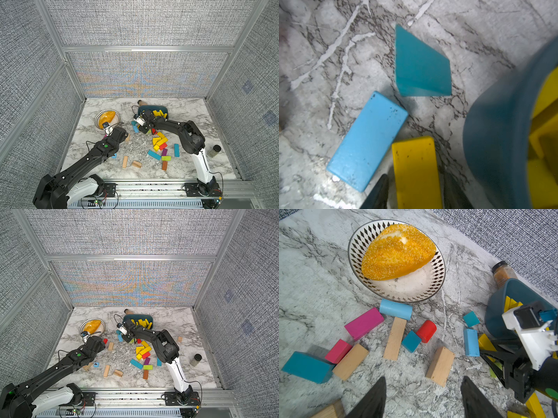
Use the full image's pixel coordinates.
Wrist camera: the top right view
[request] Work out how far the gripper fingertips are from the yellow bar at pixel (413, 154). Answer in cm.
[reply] 2
